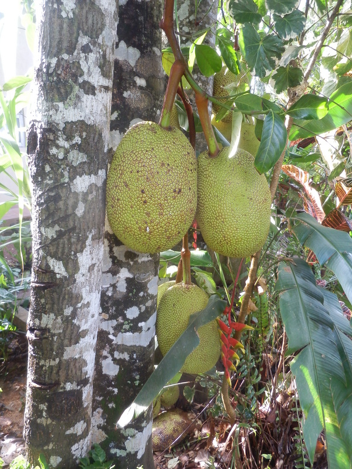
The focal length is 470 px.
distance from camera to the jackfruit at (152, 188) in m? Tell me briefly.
Roughly 1.19 metres.

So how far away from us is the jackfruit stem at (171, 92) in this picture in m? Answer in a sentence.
I'd say 1.27 metres.

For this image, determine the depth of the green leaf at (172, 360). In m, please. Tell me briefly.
Maybe 1.40 metres.

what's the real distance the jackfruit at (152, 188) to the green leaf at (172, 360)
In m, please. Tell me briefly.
About 0.53 metres apart.

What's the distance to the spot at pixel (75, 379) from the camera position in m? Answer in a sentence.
Its depth is about 1.17 metres.

